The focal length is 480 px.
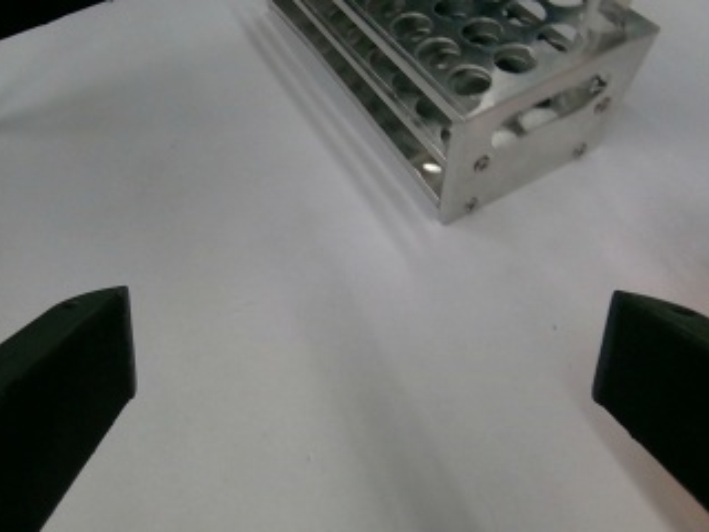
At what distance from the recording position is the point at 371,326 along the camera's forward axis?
235 mm

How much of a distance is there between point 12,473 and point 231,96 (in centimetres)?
30.6

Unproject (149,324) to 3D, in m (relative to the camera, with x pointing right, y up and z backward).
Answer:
(-0.107, -0.031, -0.242)

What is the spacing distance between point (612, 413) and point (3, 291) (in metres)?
0.297

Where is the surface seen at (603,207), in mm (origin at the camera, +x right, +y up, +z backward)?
(129, 31, -260)

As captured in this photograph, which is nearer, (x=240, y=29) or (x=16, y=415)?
(x=16, y=415)

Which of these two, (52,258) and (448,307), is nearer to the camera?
(448,307)

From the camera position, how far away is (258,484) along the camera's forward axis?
202 mm

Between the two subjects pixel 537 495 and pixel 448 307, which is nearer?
pixel 537 495

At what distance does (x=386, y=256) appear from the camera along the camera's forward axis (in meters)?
0.254

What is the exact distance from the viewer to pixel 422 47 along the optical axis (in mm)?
221

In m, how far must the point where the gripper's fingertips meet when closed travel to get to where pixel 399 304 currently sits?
0.129

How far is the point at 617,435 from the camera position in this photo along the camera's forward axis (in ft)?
0.672

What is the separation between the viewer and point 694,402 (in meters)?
0.076

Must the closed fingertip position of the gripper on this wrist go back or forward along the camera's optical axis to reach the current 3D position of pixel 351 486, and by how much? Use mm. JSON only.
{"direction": "forward", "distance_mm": 87}

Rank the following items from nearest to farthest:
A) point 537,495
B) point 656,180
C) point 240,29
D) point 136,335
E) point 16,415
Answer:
point 16,415, point 537,495, point 136,335, point 656,180, point 240,29

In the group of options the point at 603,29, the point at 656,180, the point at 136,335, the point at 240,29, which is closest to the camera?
the point at 603,29

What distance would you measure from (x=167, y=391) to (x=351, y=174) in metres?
0.155

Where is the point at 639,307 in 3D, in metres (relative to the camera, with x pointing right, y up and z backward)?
(0.048, -0.007, -0.086)

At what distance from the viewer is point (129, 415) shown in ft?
0.718

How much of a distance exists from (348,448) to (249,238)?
124 millimetres

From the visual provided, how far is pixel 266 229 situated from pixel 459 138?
0.116 metres

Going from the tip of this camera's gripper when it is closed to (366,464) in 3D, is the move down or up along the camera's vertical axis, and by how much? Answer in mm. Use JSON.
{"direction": "down", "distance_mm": 77}

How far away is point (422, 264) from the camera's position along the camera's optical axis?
25.0 cm

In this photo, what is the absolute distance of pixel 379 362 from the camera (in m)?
0.226

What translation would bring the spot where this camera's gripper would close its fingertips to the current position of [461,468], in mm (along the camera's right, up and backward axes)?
(44, -77, -89)

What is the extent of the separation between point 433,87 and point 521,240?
9.3cm
